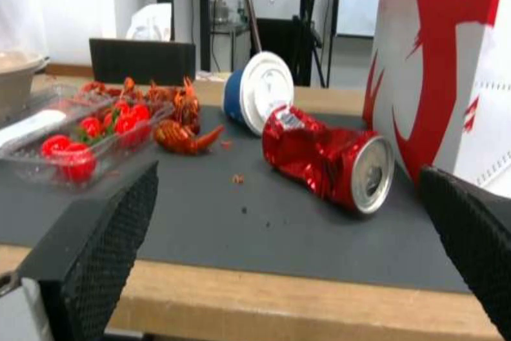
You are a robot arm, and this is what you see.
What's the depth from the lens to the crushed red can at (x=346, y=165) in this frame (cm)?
That's 27.2 centimetres.
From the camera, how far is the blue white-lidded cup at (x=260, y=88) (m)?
Estimated at 0.458 metres.
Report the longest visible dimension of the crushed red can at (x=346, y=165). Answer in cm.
Probably 14.0 centimetres.
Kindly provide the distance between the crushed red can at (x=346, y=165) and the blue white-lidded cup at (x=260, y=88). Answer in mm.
I'd say 217 millimetres.
